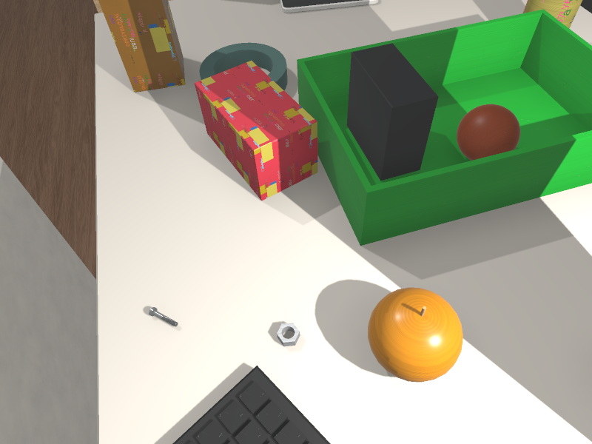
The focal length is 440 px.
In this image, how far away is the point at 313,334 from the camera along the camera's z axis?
0.365 m

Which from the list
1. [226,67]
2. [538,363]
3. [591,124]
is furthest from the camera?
[226,67]

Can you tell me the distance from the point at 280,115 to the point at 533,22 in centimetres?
33.6

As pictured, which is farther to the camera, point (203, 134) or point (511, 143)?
point (203, 134)

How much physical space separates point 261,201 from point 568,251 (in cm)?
29.1

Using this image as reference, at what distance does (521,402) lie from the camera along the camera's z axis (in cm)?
32.6

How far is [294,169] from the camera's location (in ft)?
1.471

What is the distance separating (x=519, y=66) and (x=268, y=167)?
0.373 metres

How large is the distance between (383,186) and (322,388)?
0.543ft

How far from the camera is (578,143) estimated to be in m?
0.389

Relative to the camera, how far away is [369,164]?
18.73 inches

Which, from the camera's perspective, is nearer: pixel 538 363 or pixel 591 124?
pixel 538 363

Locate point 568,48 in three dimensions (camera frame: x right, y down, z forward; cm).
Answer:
(30.1, -19.1, 49.1)

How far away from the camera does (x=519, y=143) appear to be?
486 millimetres

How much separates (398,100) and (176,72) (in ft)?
1.019

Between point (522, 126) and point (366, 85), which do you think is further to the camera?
point (522, 126)

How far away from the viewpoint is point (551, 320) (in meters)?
0.363

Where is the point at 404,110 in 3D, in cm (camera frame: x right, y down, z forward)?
(9.6, -9.9, 39.4)

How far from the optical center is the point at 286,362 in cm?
35.1

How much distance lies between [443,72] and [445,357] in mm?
373

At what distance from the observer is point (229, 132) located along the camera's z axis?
43.8 centimetres

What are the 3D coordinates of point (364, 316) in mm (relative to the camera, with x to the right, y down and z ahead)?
(57, 79, 372)

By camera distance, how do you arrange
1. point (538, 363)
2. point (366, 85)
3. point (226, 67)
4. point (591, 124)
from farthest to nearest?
point (226, 67) → point (591, 124) → point (366, 85) → point (538, 363)
